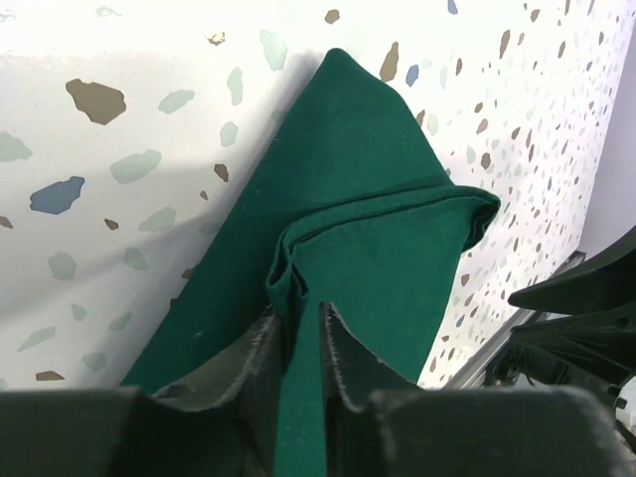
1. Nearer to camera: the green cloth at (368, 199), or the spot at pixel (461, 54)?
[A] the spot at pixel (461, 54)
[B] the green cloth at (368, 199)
B
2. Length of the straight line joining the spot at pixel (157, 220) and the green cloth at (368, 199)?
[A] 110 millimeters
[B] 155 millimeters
A
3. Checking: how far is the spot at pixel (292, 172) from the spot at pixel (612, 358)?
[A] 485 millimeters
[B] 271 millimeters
B
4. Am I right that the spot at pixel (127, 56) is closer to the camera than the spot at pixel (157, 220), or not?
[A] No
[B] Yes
B
